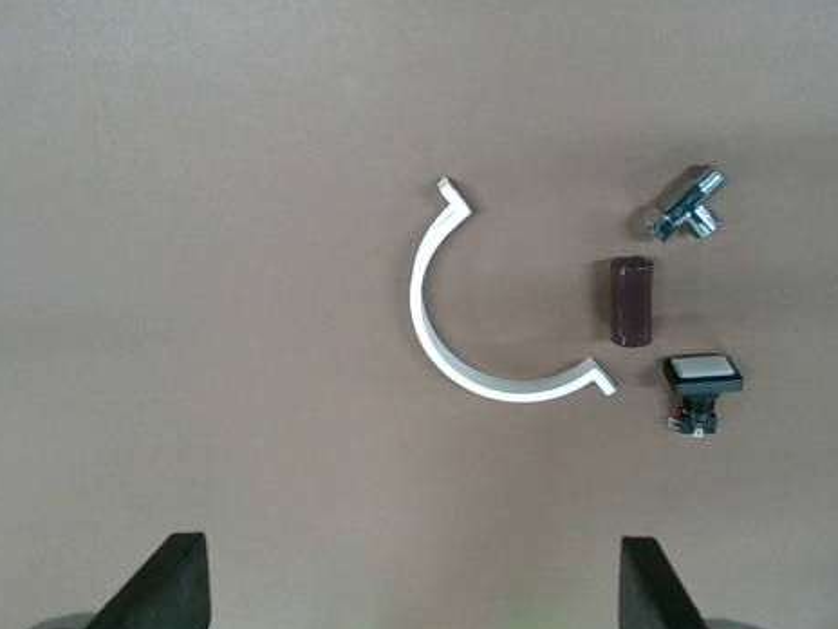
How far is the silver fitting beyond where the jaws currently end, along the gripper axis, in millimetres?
The forward offset of the silver fitting from the gripper's fingertips along the approach axis is 326 mm.
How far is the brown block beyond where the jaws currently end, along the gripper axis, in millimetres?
The forward offset of the brown block from the gripper's fingertips along the approach axis is 340 mm.
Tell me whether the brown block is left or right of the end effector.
To grasp the brown block, the jaws have to slide right.
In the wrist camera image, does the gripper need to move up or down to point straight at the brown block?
Per the wrist feed, pointing the jaws at the brown block needs a move up.
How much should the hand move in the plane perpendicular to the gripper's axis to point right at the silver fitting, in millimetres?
The planar move that aligns the end effector with the silver fitting is 166 mm right and 108 mm up.
